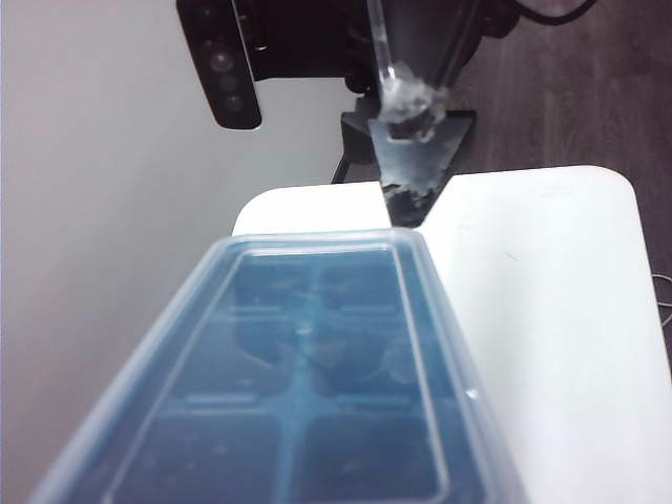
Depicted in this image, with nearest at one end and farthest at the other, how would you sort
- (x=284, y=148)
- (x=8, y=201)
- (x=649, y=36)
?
(x=8, y=201) → (x=284, y=148) → (x=649, y=36)

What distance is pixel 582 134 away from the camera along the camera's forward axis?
1585 mm

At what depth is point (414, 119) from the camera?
0.15m

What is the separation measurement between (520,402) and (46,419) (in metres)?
0.69

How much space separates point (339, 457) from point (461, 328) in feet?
1.04

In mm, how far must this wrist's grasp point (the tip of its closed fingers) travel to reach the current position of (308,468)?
43

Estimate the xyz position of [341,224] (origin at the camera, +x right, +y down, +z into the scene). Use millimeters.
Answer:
(-4, -35, 571)

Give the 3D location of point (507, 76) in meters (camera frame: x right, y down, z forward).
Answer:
(0.650, -0.708, 1.915)

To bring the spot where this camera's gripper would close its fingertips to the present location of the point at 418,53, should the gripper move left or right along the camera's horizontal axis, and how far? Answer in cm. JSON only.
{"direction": "right", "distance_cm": 3.3}

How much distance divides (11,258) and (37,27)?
1.115 feet

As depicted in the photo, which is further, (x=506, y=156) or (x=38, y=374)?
(x=506, y=156)

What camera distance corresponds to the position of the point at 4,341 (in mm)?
659

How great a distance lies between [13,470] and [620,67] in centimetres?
207.6

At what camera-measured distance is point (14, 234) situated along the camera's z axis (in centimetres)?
67.0

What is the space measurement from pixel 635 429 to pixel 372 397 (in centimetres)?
28.6

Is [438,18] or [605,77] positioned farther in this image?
[605,77]

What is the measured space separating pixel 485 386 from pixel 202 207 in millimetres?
804

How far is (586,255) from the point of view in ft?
1.46

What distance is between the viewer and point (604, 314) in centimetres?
40.1

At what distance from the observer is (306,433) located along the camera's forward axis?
0.14 meters

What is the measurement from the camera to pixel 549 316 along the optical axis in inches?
16.29

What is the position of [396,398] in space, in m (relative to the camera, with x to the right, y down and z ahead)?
(0.016, 0.045, 0.147)

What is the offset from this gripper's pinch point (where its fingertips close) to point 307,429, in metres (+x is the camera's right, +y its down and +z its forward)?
(-0.002, 0.014, 0.045)

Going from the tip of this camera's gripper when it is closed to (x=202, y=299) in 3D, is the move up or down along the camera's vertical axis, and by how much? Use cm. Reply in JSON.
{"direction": "up", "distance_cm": 2.1}

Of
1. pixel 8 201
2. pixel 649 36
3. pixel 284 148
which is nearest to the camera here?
pixel 8 201

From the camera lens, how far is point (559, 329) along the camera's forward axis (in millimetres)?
404
